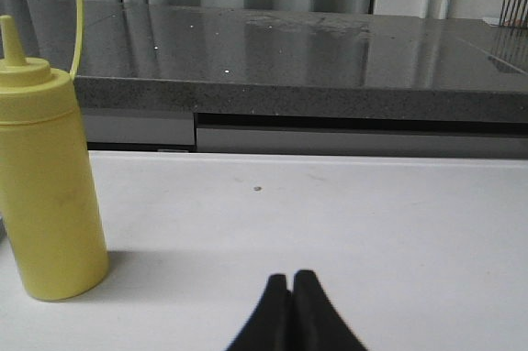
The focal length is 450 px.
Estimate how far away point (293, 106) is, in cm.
55.3
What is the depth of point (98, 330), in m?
0.322
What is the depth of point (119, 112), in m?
0.565
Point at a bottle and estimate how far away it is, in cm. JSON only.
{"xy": [50, 213], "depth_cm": 31.0}
